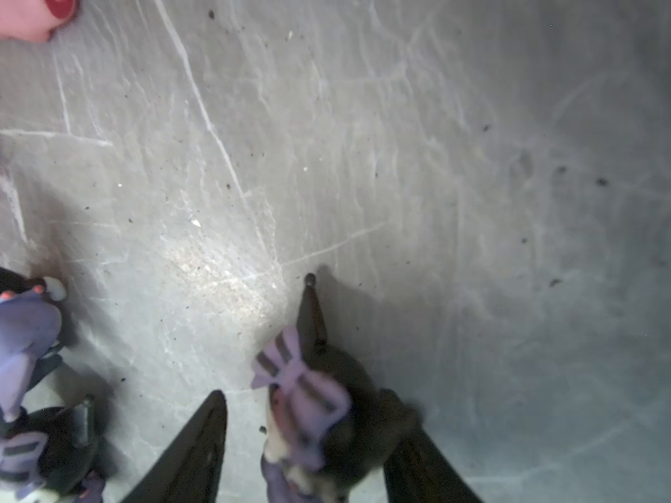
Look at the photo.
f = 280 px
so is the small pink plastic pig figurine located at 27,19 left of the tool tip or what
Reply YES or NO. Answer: YES
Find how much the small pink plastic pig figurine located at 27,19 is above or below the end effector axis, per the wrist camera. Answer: To bring the jaws onto the small pink plastic pig figurine located at 27,19 vertically in the wrist view, the gripper should travel 108 mm up.
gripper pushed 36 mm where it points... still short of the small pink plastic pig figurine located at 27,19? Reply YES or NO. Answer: YES
